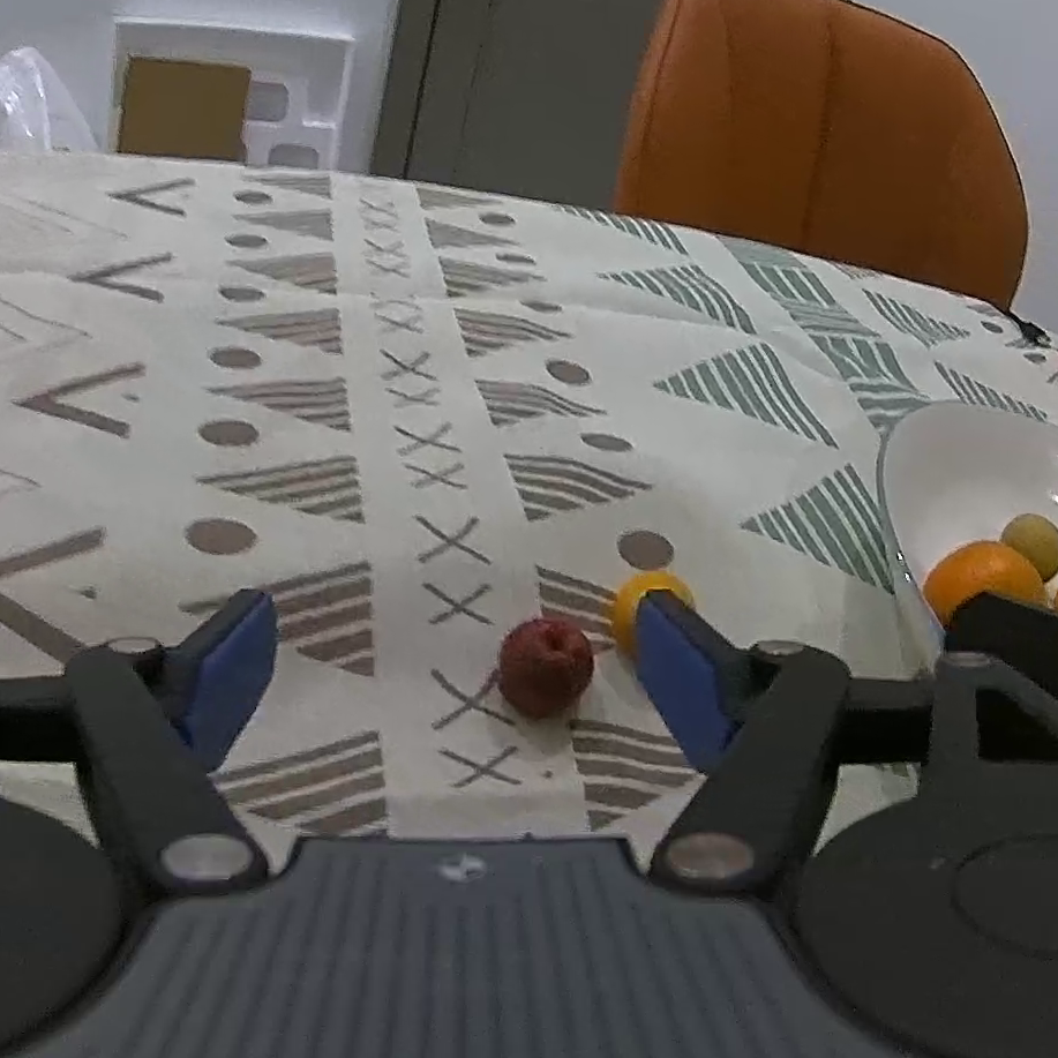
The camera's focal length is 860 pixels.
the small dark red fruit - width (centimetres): 2.4
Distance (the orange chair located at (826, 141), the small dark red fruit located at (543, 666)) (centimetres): 70.7
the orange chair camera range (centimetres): 74.2
